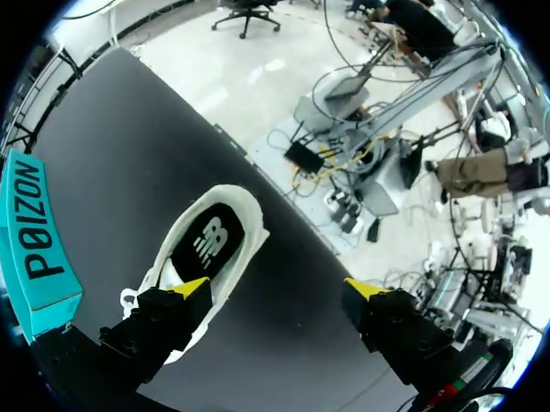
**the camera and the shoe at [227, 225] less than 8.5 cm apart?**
No.

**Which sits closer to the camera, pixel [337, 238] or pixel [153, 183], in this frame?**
pixel [153, 183]

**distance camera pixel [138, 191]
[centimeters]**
22.9

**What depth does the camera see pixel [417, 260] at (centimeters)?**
117.2

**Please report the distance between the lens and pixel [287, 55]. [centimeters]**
121.9

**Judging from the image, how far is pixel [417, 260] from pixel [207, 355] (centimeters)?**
162.3

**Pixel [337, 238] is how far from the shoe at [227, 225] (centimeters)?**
86.7

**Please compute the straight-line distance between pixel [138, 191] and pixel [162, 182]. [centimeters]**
4.7

